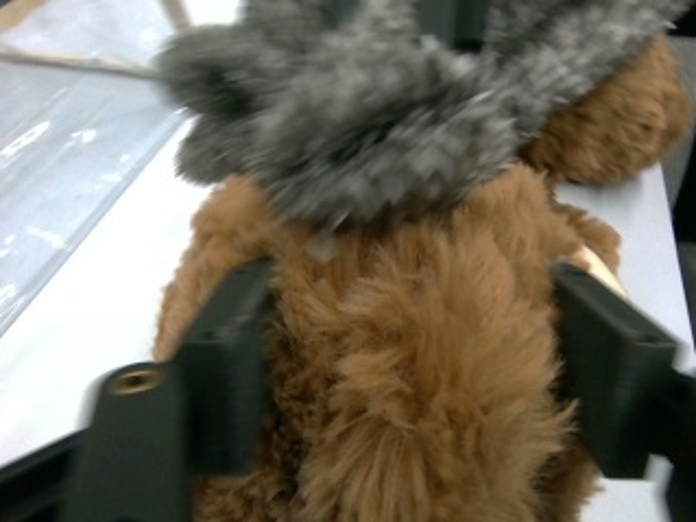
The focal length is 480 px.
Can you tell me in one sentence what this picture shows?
A blurry close-up shows a fluffy brown and grey plush toy between the black jaws of a gripper, with a white surface and some clear plastic behind it.
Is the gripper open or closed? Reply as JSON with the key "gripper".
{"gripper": "open"}
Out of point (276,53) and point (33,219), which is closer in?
It's point (276,53).
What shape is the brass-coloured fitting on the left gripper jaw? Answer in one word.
Round
